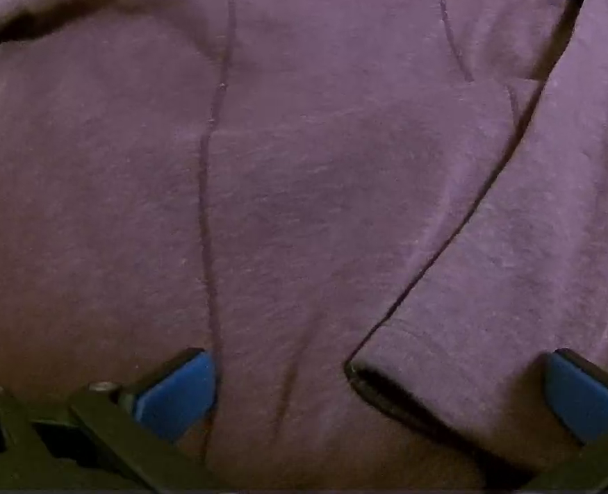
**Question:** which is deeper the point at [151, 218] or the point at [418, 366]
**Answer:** the point at [151, 218]

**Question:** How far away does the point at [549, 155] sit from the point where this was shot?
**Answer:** about 16.8 cm

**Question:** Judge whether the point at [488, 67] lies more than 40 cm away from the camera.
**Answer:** no

